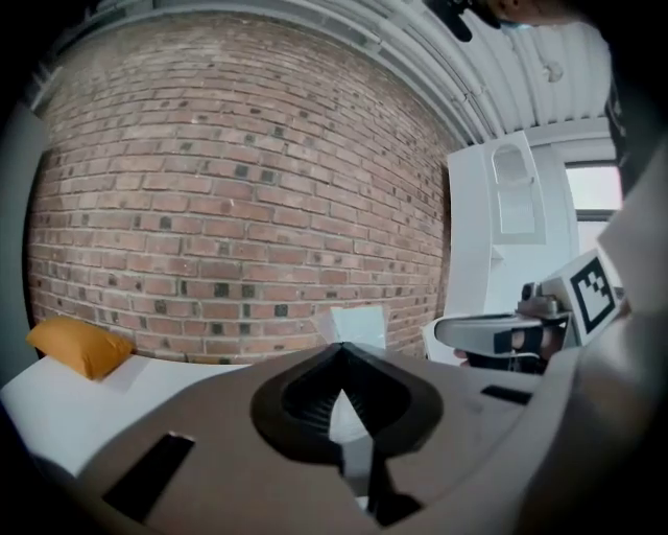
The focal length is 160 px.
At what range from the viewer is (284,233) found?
46.6 centimetres

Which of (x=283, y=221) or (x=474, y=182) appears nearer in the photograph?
(x=283, y=221)

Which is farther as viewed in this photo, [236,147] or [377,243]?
[377,243]

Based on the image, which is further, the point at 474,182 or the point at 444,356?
the point at 474,182

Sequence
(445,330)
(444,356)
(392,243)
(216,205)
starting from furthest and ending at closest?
(392,243) → (444,356) → (216,205) → (445,330)

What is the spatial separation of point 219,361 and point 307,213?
0.55 m

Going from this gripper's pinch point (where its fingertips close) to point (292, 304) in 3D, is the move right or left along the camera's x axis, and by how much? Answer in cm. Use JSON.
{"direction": "left", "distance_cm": 14.9}

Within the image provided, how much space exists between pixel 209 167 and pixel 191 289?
1.169ft

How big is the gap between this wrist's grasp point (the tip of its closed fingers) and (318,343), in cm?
49.6

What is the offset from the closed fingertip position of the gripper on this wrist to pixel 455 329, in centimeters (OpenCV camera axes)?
(11.2, 0.9, 2.1)

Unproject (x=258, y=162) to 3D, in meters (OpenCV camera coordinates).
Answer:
(-0.240, -0.325, 0.405)

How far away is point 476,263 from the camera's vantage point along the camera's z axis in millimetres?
718

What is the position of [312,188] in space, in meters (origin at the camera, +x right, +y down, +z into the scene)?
(-0.080, -0.267, 0.496)

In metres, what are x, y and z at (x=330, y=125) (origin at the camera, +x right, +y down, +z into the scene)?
(-0.023, -0.565, 0.503)

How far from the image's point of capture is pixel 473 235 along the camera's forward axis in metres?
0.74

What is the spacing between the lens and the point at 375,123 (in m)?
0.61

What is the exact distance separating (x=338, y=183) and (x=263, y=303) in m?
0.49

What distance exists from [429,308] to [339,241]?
0.76 meters

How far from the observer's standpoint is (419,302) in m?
0.83

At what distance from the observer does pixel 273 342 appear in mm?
468

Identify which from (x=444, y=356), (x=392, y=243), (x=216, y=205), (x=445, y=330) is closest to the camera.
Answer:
(x=445, y=330)

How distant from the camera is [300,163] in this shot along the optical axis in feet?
1.53

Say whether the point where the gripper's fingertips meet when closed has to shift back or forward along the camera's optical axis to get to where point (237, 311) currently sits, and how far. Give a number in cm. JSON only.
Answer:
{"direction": "forward", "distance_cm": 30.3}

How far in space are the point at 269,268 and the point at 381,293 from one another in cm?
47.2

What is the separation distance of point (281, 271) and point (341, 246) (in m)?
0.23

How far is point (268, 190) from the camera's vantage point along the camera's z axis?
0.43 meters

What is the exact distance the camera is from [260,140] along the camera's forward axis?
0.40m
